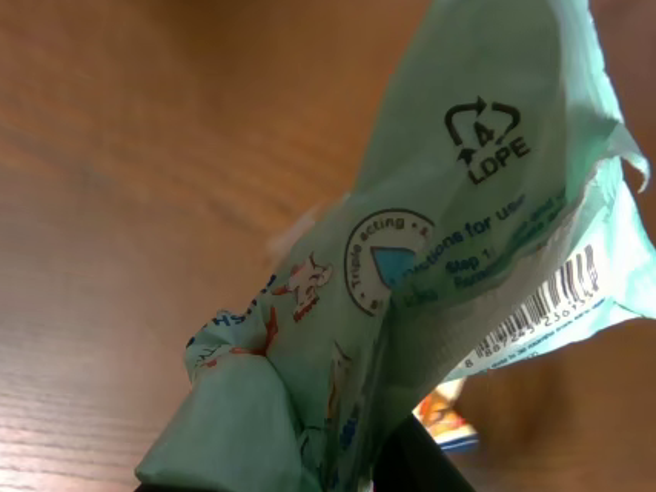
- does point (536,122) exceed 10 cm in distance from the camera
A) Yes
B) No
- B
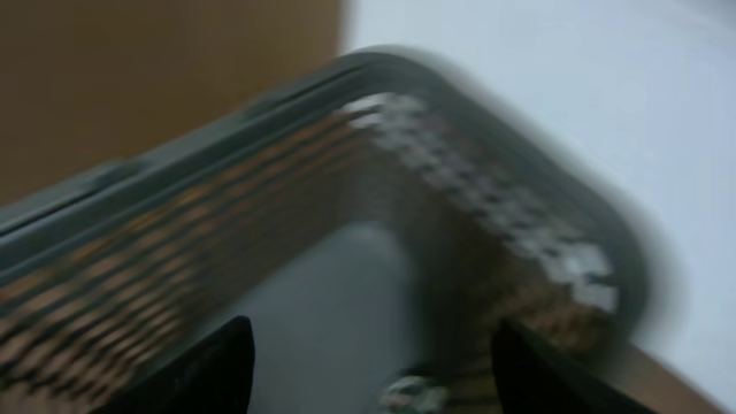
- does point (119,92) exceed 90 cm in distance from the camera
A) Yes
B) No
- B
